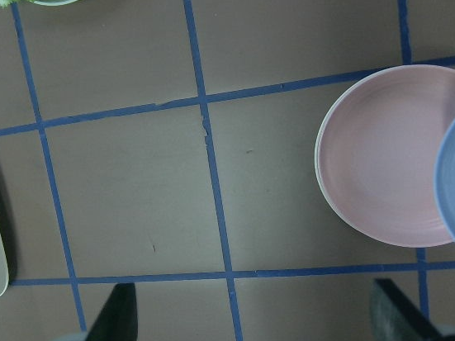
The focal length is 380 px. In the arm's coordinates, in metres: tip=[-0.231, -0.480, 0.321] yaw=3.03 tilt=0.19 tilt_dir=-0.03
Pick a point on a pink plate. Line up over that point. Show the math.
Pink plate: pixel (381, 134)
Where the gripper would land: (283, 163)
Offset right in the image ~ 0.112 m
Offset up in the image ~ 0.038 m
Image right, in the arm's axes = (cos(yaw), sin(yaw)) = (cos(3.03), sin(3.03)) = (-0.994, 0.111)
Image up, in the arm's axes = (-sin(yaw), cos(yaw)) = (-0.111, -0.994)
Move = offset right * image right + offset up * image up = 0.112 * (-0.994, 0.111) + 0.038 * (-0.111, -0.994) = (-0.116, -0.025) m
Target = tip + move = (-0.231, -0.480) + (-0.116, -0.025) = (-0.347, -0.505) m
Distance to move = sqrt((-0.116)**2 + (-0.025)**2) = 0.119 m
Lined up to begin with (within 0.02 m)? 0.119 >= 0.02, so no
